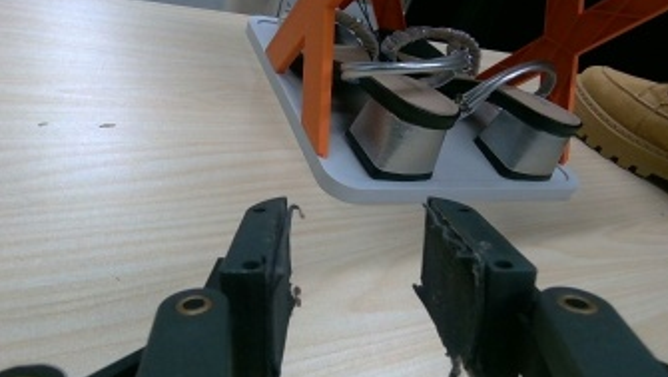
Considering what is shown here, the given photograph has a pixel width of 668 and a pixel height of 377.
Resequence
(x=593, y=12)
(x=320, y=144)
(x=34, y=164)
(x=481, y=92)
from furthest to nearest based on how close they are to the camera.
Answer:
(x=593, y=12)
(x=481, y=92)
(x=320, y=144)
(x=34, y=164)

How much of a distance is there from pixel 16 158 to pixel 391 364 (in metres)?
0.21

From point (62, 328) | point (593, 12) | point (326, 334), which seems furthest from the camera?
point (593, 12)

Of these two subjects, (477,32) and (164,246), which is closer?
(164,246)

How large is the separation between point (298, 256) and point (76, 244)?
103 millimetres

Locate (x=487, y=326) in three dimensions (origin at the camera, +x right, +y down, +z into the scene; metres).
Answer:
(0.027, 0.024, 0.075)

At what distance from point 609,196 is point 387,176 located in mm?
250

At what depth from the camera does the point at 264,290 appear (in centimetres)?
7.3

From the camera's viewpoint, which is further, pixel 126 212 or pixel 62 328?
pixel 126 212

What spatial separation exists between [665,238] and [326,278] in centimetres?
32.9

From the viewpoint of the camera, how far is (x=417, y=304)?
0.745ft

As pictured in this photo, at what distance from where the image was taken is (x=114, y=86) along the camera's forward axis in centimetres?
28.8

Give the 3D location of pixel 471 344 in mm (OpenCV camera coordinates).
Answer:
(25, 28, 77)

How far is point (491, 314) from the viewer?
2.95 inches

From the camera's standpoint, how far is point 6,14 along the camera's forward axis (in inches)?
12.34

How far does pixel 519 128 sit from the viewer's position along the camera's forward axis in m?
0.33

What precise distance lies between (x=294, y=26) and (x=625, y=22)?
25.7cm

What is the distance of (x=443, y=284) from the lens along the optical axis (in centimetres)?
9.2

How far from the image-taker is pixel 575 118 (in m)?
0.33

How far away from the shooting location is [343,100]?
0.34 meters

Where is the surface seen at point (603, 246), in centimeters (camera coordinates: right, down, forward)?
(20.6, 4.4, 33.3)

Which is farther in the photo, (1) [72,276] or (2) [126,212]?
(2) [126,212]
